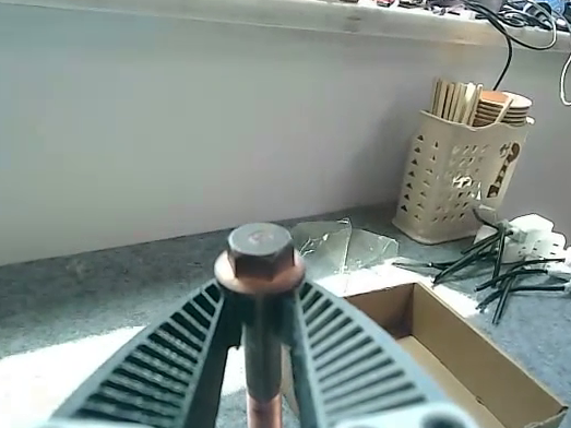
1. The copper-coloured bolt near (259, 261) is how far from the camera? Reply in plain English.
About 4.1 inches from the camera.
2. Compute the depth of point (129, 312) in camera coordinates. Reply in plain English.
It's roughly 17.5 inches from the lens.
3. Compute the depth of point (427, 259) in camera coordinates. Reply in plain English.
Point (427, 259) sits about 24.5 inches away.
